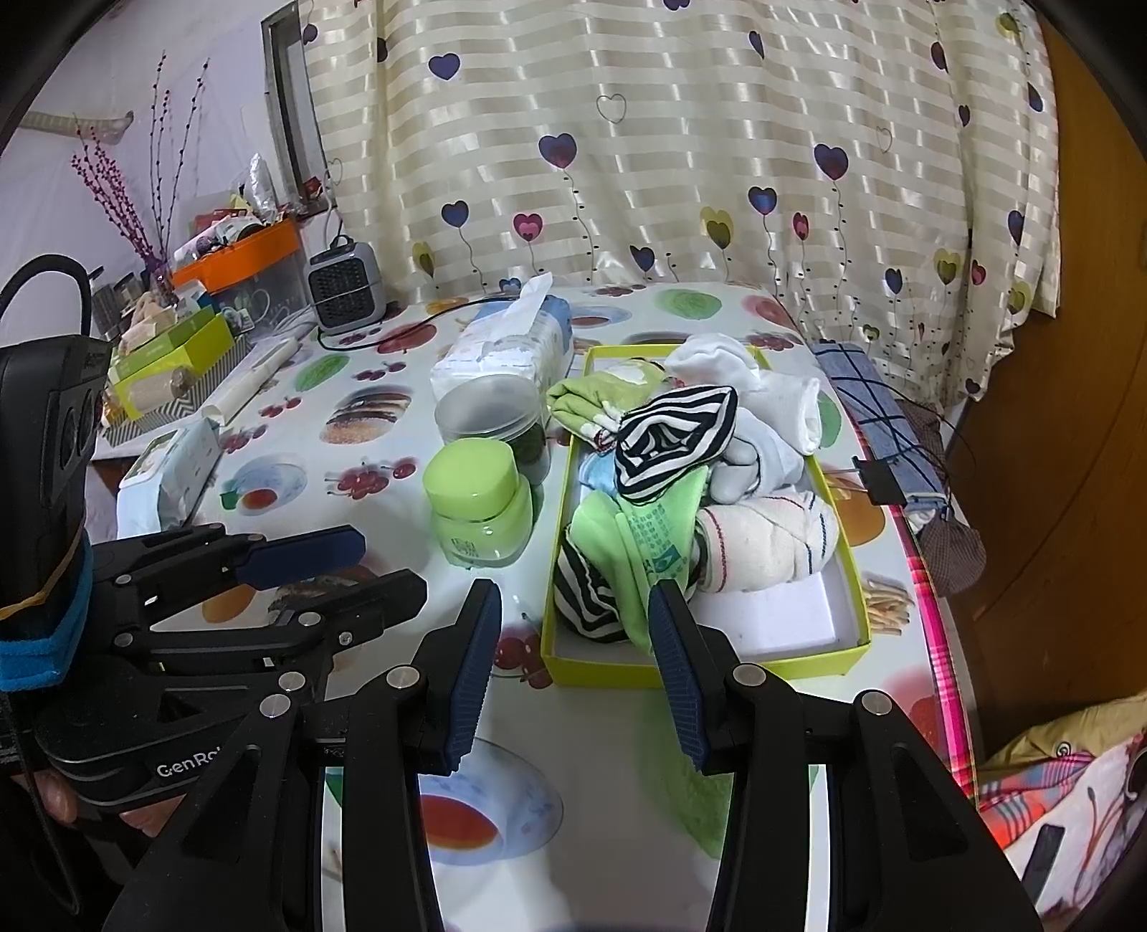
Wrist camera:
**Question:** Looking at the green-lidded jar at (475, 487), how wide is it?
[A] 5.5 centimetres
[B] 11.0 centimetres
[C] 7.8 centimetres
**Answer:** A

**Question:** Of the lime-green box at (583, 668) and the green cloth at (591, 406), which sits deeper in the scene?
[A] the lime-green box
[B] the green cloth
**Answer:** B

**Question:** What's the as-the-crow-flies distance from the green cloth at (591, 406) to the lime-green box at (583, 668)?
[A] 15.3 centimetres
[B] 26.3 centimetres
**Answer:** A

